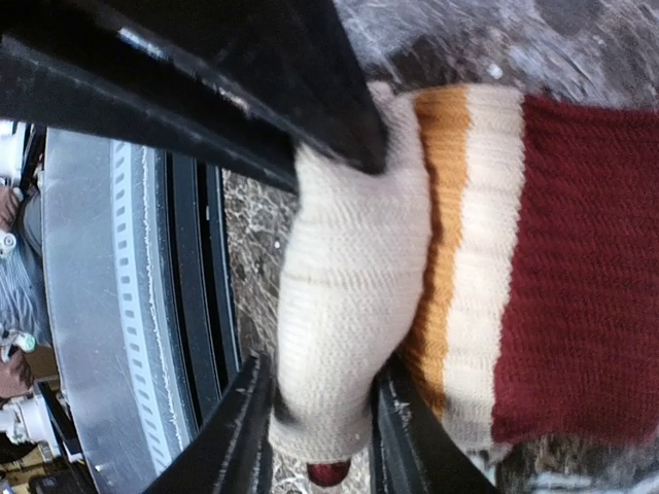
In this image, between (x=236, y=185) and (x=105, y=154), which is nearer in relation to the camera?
(x=236, y=185)

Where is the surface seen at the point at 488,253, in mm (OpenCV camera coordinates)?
(33, 1, 63)

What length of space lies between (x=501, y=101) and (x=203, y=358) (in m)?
0.15

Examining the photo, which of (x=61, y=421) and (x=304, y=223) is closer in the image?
(x=304, y=223)

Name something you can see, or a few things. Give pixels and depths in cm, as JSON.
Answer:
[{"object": "striped sock", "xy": [577, 278], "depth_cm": 5.3}, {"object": "plain tan sock", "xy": [350, 298], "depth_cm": 6.4}]

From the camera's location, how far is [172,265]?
6.52 inches

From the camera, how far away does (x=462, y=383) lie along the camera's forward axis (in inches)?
2.61

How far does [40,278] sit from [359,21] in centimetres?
84.4

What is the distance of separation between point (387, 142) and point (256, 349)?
94mm

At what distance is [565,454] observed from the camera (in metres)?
0.06

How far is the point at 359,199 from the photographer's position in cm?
6.3

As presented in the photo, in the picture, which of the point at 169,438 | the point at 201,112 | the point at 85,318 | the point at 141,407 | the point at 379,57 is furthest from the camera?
the point at 85,318

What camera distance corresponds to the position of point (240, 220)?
0.428ft

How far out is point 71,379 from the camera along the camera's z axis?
0.38 meters

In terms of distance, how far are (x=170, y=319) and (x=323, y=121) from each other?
0.15m

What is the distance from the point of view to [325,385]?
6.7 centimetres

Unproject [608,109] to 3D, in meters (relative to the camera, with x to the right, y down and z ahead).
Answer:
(0.057, -0.027, 0.050)

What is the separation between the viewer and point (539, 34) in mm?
63
